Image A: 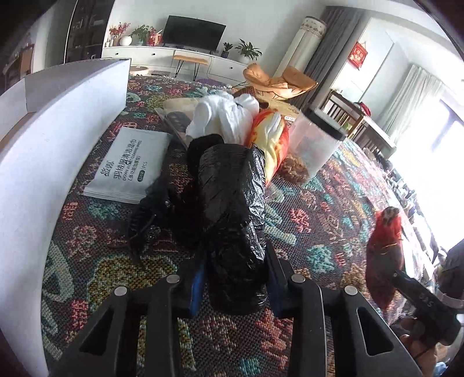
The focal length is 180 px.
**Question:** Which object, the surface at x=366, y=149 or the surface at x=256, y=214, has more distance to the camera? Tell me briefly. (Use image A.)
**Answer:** The surface at x=366, y=149, it's more distant.

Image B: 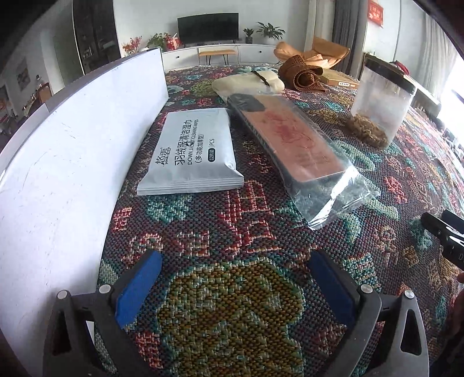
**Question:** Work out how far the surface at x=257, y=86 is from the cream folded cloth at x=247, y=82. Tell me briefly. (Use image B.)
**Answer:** Looks like 17mm.

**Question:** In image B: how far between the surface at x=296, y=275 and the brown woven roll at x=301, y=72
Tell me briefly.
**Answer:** Just about 349mm.

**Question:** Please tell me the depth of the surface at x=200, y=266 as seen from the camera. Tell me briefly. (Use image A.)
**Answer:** I'd estimate 88mm.

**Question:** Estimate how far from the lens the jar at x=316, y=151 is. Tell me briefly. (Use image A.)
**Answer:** I'd say 246mm.

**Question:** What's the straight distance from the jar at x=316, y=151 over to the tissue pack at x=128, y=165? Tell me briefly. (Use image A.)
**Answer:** ~255mm

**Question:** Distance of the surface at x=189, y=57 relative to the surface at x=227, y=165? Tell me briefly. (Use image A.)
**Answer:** That's roughly 2657mm.

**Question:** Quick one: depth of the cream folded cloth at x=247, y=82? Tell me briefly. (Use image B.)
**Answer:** About 234mm.

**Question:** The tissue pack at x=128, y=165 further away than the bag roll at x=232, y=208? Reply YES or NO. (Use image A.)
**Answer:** YES

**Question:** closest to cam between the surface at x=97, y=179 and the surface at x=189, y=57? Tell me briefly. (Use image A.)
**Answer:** The surface at x=97, y=179 is closer.

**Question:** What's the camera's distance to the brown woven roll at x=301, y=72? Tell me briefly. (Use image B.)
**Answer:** I'd estimate 266mm.

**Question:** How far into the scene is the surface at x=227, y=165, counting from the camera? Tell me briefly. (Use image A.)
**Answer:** The camera is 124mm from the surface at x=227, y=165.

